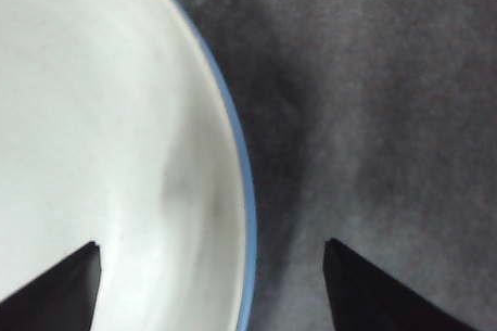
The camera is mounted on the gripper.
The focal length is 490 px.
To center on the white plate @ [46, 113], the arm must translate left.
The white plate lies ahead of the gripper tips, along the gripper axis, by 53 mm.
On the wrist cam picture, the white plate is away from where the fingers aim, vertically, by 21 mm up.
